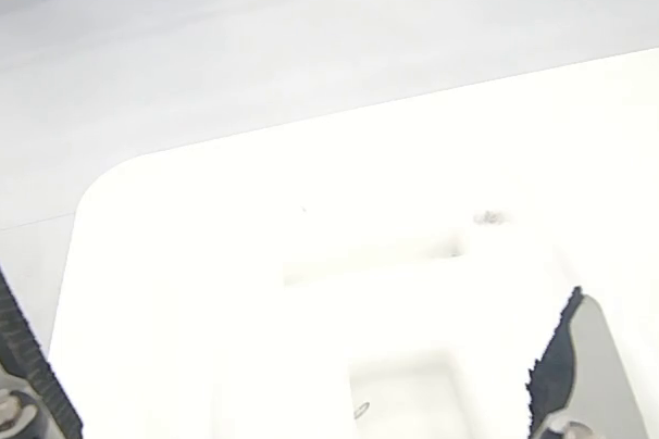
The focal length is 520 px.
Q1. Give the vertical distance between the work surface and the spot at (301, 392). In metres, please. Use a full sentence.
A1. Measured up from the work surface, the spot at (301, 392) is at 0.032 metres.

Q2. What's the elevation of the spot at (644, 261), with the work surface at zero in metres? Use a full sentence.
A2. Measured up from the work surface, the spot at (644, 261) is at 0.000 metres.

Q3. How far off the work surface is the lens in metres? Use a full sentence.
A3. The camera is 0.240 metres above the work surface.

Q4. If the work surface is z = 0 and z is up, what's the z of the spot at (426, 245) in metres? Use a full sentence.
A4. The spot at (426, 245) is 0.030 metres above the work surface.

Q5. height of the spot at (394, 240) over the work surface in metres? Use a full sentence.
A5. Relative to the work surface, the height of the spot at (394, 240) is 0.029 metres.

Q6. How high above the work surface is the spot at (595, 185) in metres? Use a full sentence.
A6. The spot at (595, 185) is 0.000 metres above the work surface.

